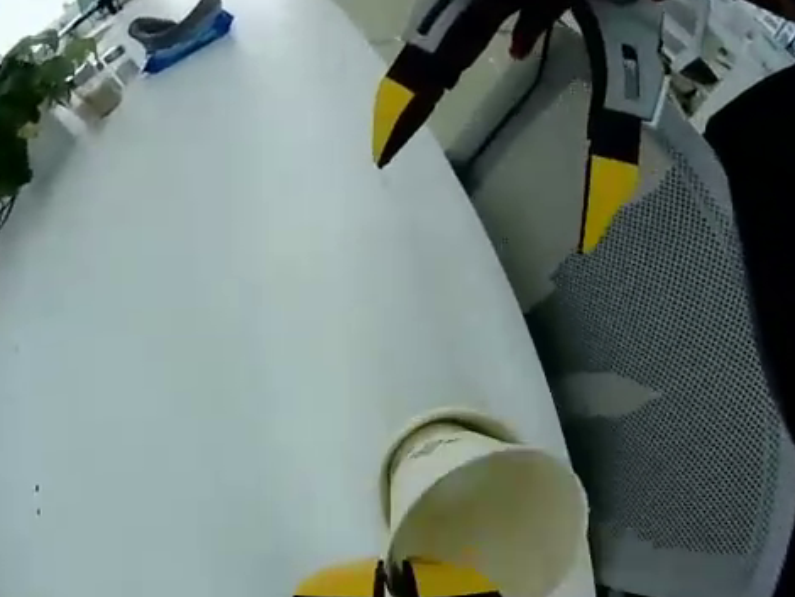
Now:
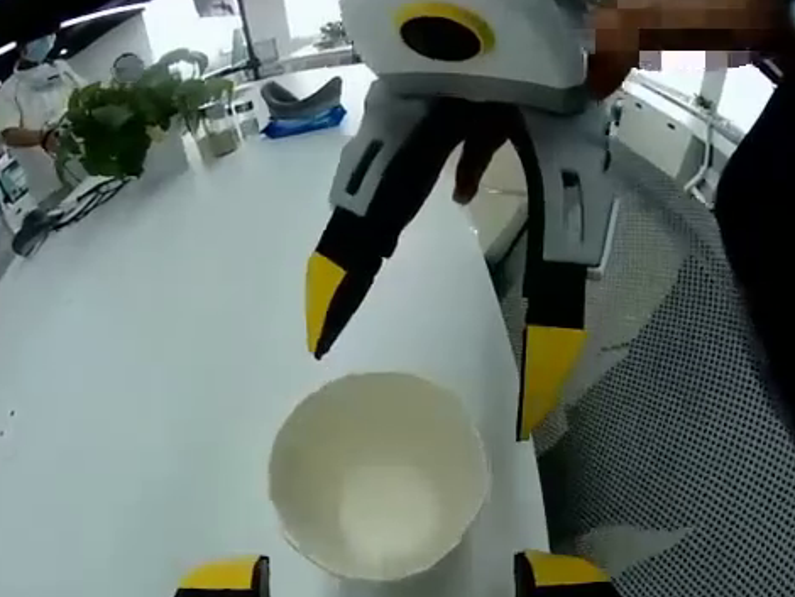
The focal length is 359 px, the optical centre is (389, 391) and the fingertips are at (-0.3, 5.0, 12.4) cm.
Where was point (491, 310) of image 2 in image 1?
[463, 202]
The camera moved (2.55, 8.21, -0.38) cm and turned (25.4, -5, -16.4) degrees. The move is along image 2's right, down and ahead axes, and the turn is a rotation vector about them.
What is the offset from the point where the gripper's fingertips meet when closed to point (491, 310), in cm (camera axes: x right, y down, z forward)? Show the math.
In image 1: (463, 202)
Lens distortion: too large to triangulate
Depth by eye ≈ 30.2 cm
Right of the camera ≈ 9.0 cm
Down from the camera ≈ -7.1 cm
From the fingertips = (right, down, depth) − fingertips = (9.0, -7.1, 30.2) − (-0.3, 5.0, 12.4) = (9.3, -12.1, 17.8) cm
Would the fingertips close on that exact spot? no
